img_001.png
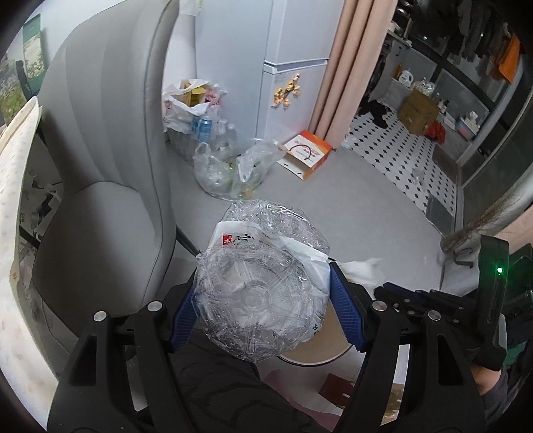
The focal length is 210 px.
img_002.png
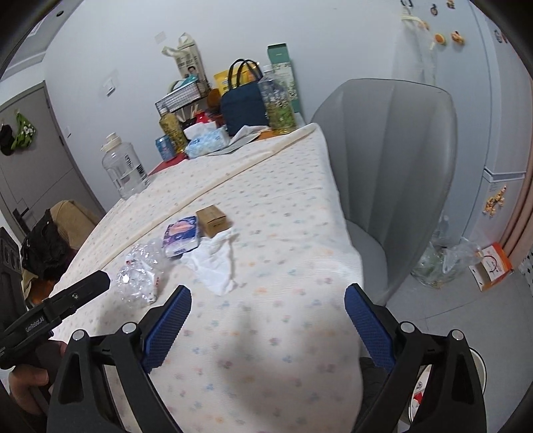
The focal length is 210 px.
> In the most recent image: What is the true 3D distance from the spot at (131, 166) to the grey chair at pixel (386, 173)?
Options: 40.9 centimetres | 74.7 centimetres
74.7 centimetres
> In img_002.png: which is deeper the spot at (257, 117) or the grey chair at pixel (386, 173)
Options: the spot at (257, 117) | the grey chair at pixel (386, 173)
the spot at (257, 117)
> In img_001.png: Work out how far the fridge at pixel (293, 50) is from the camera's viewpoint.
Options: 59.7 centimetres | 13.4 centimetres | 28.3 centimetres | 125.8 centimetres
59.7 centimetres
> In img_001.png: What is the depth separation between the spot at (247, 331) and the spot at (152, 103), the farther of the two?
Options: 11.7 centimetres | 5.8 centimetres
11.7 centimetres
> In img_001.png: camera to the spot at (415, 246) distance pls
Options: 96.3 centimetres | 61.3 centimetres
96.3 centimetres
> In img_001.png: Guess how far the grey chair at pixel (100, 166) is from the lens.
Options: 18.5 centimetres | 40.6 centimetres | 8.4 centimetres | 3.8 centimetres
40.6 centimetres
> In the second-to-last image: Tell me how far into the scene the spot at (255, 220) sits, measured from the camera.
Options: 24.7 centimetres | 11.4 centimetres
11.4 centimetres
